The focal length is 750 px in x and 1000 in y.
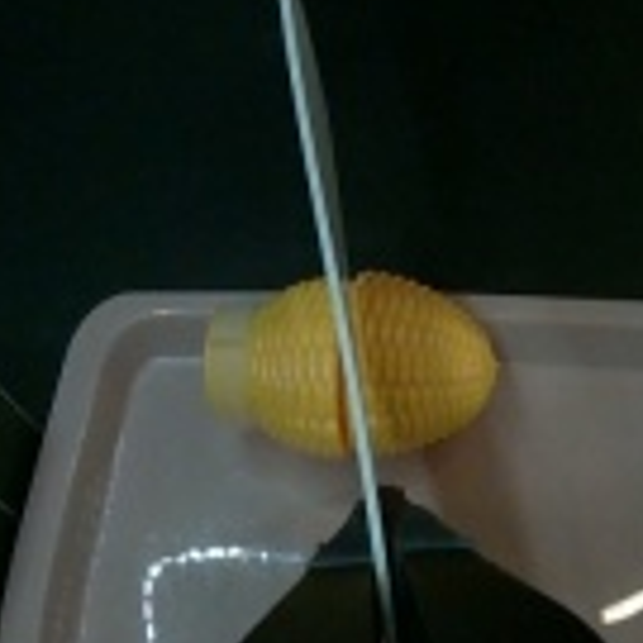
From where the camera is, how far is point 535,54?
26.6 cm

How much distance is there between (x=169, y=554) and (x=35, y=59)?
0.16 m

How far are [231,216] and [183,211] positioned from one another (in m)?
0.02

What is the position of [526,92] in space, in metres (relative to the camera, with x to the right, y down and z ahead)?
(0.071, -0.059, 0.261)

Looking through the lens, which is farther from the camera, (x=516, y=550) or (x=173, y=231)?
(x=173, y=231)

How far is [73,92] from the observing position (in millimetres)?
285

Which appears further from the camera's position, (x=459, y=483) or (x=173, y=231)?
(x=173, y=231)

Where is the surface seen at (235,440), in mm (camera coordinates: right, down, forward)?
(-26, 28, 229)

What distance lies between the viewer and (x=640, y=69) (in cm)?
25.9

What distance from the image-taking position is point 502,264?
23.9 centimetres

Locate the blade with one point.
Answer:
(321,221)

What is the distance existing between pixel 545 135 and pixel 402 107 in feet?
0.16

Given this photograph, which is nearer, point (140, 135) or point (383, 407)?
point (383, 407)

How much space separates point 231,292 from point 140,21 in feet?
0.32

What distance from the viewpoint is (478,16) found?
27.5 centimetres

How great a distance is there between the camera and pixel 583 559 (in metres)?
0.20

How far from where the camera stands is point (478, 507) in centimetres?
21.2

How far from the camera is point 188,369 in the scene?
24.0 centimetres
